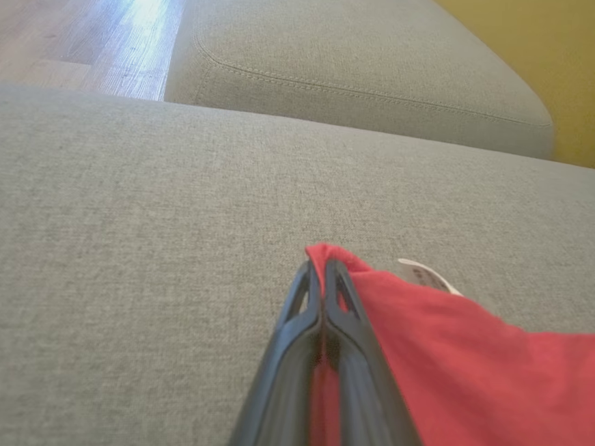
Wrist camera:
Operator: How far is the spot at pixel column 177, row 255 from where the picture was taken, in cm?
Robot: Close to 13.3 centimetres.
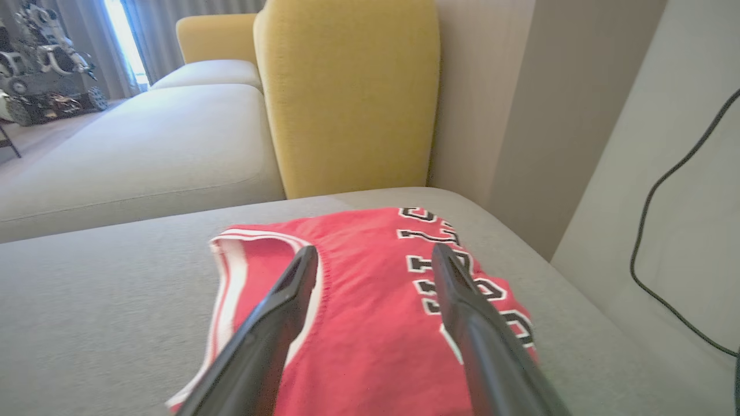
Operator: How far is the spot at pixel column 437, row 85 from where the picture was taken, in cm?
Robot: Close to 52.1 centimetres.
